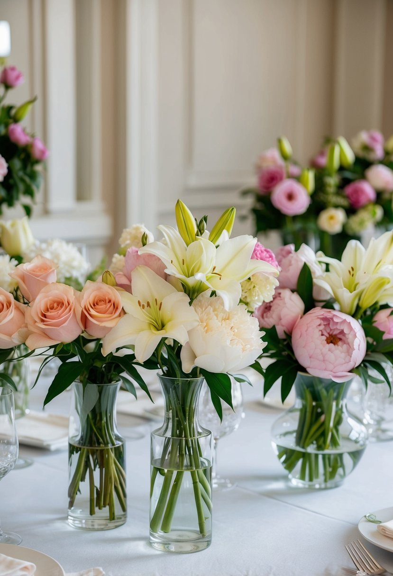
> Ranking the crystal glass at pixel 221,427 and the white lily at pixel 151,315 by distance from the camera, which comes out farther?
The crystal glass.
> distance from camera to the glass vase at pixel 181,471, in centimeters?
About 156.7 centimeters.
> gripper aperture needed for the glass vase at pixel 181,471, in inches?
About 3.2 inches.
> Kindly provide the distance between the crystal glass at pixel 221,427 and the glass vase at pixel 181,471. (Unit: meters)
About 0.323 meters.
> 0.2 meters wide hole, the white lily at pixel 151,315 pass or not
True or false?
True.
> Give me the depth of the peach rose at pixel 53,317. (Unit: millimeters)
About 1514 millimeters.
